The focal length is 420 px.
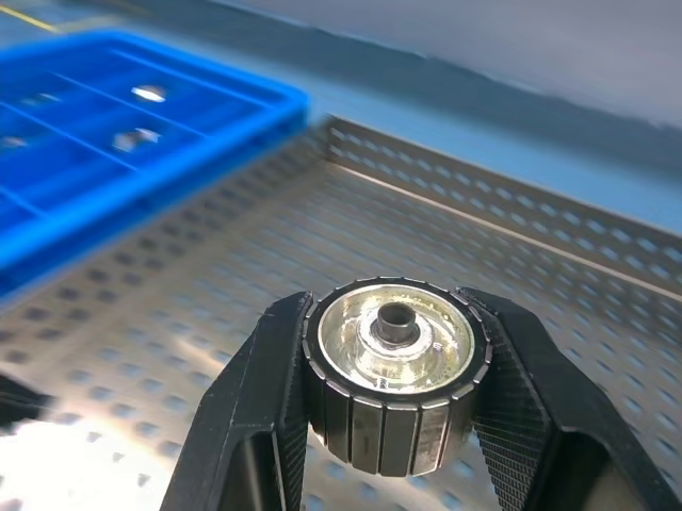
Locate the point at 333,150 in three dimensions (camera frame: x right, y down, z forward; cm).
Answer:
(-0.2, -9.5, 38.1)

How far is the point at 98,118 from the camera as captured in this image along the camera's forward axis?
385 millimetres

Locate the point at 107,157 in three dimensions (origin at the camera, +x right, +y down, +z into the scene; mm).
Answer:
(-183, -80, 336)

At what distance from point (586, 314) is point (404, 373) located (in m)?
0.254

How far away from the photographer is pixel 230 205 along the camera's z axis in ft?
1.045

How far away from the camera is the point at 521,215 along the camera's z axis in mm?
322

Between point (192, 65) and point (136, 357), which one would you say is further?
point (192, 65)

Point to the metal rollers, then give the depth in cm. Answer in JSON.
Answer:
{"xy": [393, 373], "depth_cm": 7.2}

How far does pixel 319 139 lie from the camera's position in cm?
37.8

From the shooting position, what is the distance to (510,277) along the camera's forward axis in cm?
29.6

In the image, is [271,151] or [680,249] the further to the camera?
[271,151]

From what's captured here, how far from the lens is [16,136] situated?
0.383 metres

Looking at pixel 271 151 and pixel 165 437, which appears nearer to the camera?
pixel 165 437

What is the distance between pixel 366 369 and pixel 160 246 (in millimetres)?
241

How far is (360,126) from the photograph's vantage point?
0.360 m

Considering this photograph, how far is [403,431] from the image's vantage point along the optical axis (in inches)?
2.71

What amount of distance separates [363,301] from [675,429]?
23.2 cm

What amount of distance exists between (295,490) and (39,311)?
0.758ft
